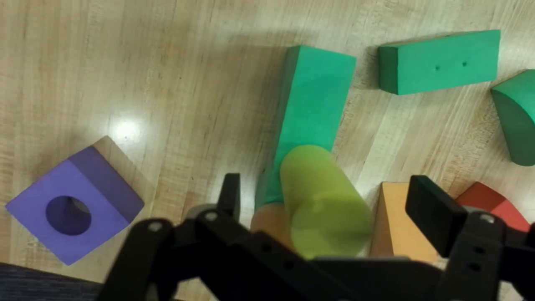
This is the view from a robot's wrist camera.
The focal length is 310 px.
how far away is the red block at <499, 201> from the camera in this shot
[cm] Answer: Close to 26.9 cm.
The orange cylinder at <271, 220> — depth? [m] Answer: Maybe 0.193 m.
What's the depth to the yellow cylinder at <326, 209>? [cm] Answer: About 14.2 cm from the camera.
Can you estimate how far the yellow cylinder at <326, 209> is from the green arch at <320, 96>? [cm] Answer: It's about 8.3 cm.
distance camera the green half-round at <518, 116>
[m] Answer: Its depth is about 0.257 m.
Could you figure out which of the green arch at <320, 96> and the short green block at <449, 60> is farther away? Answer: I think the short green block.
